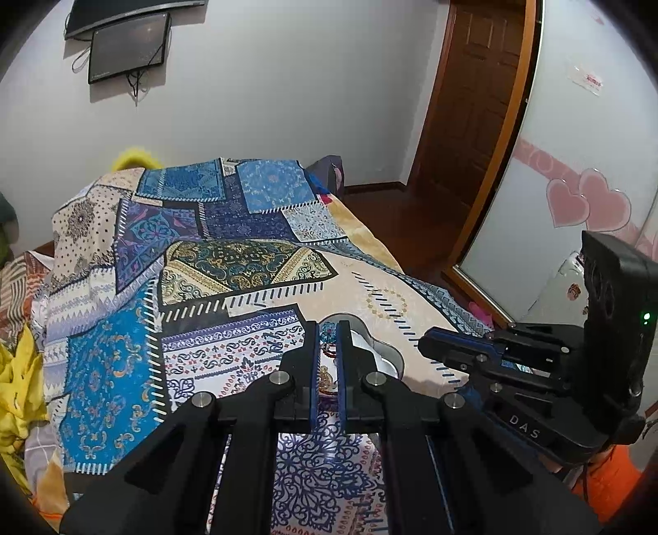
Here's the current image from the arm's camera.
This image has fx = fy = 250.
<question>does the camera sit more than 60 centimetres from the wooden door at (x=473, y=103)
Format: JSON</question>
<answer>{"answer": true}</answer>
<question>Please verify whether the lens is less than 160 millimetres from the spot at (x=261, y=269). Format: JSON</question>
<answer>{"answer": false}</answer>
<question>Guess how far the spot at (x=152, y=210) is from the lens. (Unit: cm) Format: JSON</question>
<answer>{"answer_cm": 43.6}</answer>
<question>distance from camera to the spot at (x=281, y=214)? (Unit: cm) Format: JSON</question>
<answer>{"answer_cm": 62.9}</answer>
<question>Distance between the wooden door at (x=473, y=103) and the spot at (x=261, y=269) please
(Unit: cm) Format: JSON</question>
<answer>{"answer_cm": 189.6}</answer>
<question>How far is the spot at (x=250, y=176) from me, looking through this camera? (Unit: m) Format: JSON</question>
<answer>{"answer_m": 0.666}</answer>
